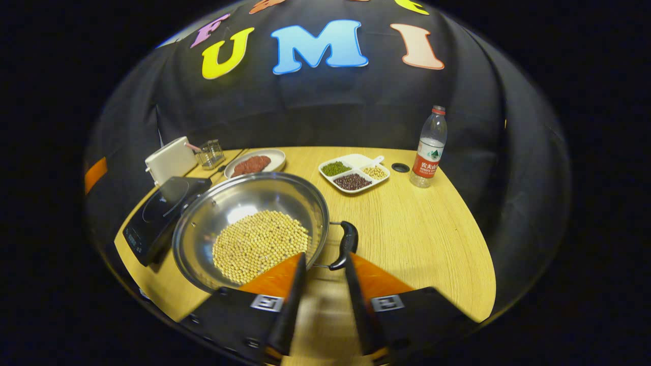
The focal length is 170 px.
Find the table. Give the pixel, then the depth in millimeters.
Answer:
(422, 239), 244 millimeters

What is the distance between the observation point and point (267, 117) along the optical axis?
0.600m

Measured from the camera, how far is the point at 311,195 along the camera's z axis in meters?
0.260

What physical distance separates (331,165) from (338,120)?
0.242 m

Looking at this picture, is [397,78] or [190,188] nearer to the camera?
[190,188]

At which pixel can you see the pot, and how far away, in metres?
(252, 229), 0.270 metres

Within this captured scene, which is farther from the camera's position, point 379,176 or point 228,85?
point 228,85

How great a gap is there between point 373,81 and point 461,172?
1.860ft

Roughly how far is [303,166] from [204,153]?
16.51 inches

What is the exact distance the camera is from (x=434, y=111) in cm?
26.7

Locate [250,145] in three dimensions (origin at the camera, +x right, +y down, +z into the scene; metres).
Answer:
(-0.362, -0.227, 0.702)

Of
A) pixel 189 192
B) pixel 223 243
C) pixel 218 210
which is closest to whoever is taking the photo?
pixel 223 243

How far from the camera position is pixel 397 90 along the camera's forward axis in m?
0.444

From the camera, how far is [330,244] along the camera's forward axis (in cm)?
25.9

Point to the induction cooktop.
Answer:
(160, 216)

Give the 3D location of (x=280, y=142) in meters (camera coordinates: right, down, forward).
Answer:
(-0.197, -0.220, 0.665)

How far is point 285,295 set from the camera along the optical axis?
0.241 feet

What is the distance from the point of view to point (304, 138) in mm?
633

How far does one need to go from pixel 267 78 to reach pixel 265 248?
2.198ft

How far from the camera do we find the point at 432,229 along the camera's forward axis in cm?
25.9
